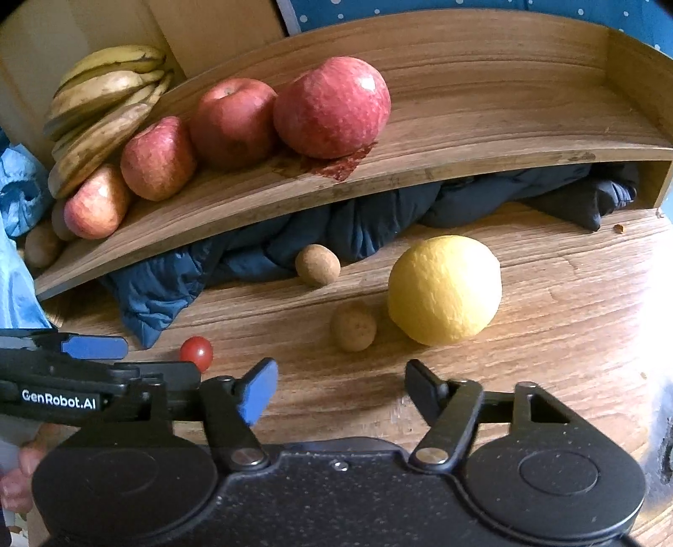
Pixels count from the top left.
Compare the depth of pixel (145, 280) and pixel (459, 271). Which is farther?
pixel (145, 280)

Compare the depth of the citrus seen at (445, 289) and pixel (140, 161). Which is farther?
pixel (140, 161)

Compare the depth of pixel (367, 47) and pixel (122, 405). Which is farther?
pixel (367, 47)

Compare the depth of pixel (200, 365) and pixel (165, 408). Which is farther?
pixel (200, 365)

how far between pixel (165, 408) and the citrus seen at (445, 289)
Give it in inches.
4.8 inches

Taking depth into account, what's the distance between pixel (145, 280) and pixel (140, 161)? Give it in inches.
3.5 inches

